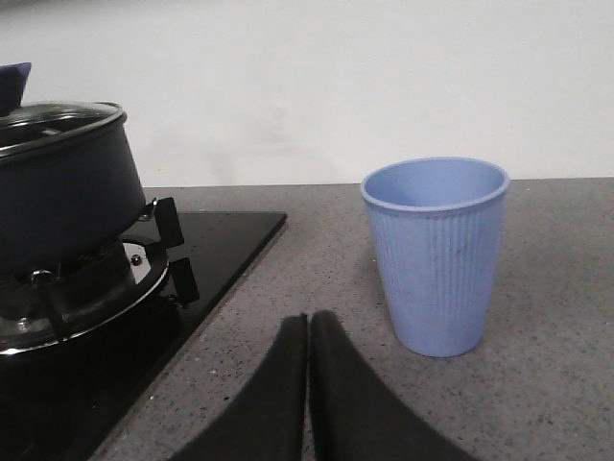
(1) Which would the camera see as farther away: the light blue ribbed cup at pixel x=436, y=208 or the shiny lid at pixel x=31, y=127? Answer in a sentence.
Solution: The shiny lid is more distant.
(2) How wide does the light blue ribbed cup at pixel x=436, y=208 measure? Report lengths in millimetres. Roughly is fine. Tell me briefly.
Solution: Around 66 millimetres, I'd say.
(3) What is the real-world size of the light blue ribbed cup at pixel x=436, y=208 at its longest? Report lengths in millimetres. Roughly is fine. Answer in a sentence.
Solution: It comes to about 121 millimetres.
